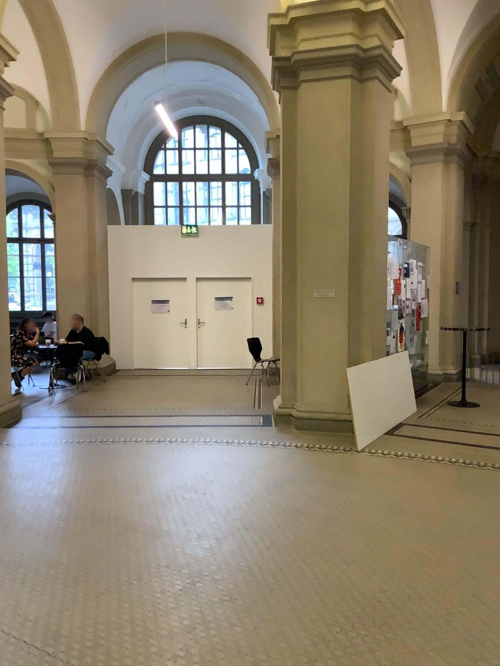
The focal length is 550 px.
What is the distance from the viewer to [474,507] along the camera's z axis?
13.2 ft

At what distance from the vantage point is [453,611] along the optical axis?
2.70 m

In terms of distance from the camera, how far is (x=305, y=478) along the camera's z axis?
15.2ft

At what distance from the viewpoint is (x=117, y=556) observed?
3.27 metres

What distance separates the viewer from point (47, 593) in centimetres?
287

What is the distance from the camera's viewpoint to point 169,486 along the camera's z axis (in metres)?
4.47

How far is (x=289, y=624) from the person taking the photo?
2600 mm

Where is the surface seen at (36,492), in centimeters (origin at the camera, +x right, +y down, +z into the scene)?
(-169, 126, 436)

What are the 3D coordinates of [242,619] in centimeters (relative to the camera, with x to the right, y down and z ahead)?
(-4, 138, 264)

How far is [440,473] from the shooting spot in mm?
4758

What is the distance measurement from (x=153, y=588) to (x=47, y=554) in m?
0.80

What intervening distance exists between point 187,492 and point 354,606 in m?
1.90

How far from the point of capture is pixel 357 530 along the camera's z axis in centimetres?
363

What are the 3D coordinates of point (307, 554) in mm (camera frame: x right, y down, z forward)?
(335, 1330, 3303)
